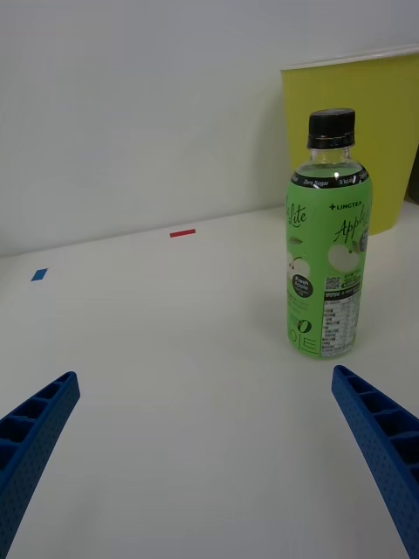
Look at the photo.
The camera is separated from the bottle at (330,252) by 0.26 meters.
The range from the camera to point (297,344) is 0.33 meters.
Looking through the camera, point (202,21) is about 0.49 meters away.
From the lens, point (167,184) is about 0.61 meters away.
